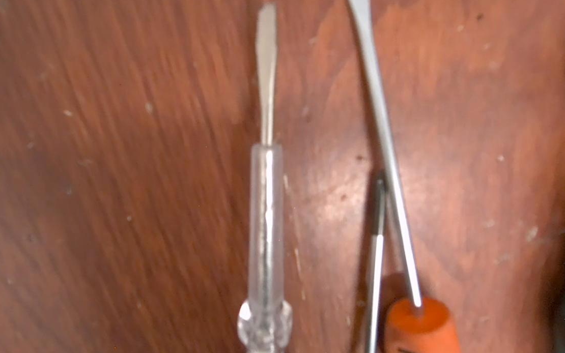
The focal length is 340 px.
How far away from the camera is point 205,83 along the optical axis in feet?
0.225

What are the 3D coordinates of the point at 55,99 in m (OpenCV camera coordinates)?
(-0.044, -0.014, 0.065)

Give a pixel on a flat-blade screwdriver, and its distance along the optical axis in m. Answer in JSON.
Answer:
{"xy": [264, 247], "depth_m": 0.076}

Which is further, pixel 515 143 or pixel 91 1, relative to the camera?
pixel 515 143

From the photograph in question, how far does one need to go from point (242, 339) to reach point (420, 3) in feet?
0.258

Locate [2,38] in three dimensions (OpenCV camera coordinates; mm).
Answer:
(-51, -23, 61)

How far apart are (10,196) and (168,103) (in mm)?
38

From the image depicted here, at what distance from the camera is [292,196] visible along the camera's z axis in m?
0.079

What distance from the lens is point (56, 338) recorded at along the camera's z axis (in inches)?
3.13

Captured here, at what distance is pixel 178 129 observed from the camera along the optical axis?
0.070 meters

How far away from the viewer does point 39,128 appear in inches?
2.59

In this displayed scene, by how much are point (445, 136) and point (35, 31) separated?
0.086 m

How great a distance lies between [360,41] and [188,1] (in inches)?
1.34

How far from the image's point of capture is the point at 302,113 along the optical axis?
0.074 m

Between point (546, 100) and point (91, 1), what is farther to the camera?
point (546, 100)

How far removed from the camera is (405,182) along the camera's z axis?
0.271ft

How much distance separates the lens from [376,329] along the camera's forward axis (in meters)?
0.089
